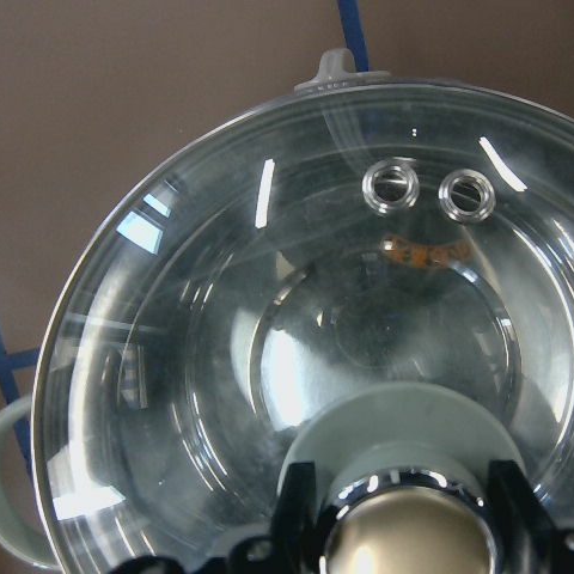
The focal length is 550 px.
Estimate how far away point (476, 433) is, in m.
0.155
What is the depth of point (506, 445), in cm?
15.5
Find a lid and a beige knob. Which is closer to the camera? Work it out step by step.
Lid: at (354, 238), depth ~ 25.7 cm
Beige knob: at (413, 529), depth ~ 12.7 cm
Depths: 12.7 < 25.7
Closer: beige knob
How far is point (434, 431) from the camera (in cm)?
15.3
